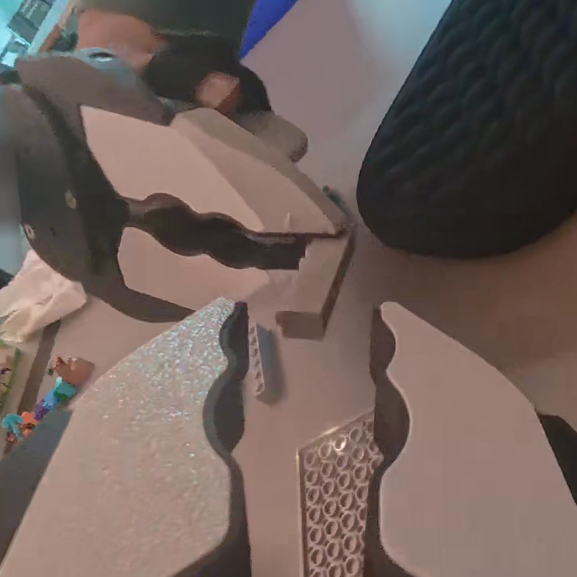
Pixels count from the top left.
From where the picture was taken, the black textured cushion at (556,51) is about 0.230m away.
The distance of the strip at (323,295) from the black textured cushion at (556,51) is about 0.155m.
Seen from the camera, pixel (505,137) lies at a depth of 0.225m.
Taking depth into account, pixel (320,32) and pixel (310,360) are 0.308m apart.
Looking through the camera, the strip at (323,295) is about 0.145m away.
Taking depth into account, pixel (226,276) and pixel (431,346) are 0.090m apart.
